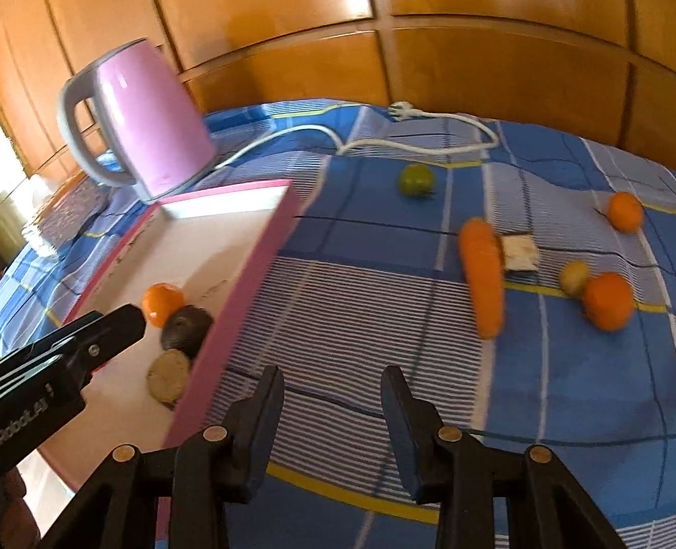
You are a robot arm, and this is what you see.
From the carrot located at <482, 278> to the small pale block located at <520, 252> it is 3.6 cm.
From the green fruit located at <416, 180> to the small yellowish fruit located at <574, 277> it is 15.9 cm.
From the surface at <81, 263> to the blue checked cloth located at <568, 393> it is 58.3 cm.
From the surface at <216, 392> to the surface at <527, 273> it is 23.0 cm.
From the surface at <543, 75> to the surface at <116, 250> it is 59.1 cm.
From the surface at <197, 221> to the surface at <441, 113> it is 37.6 cm.
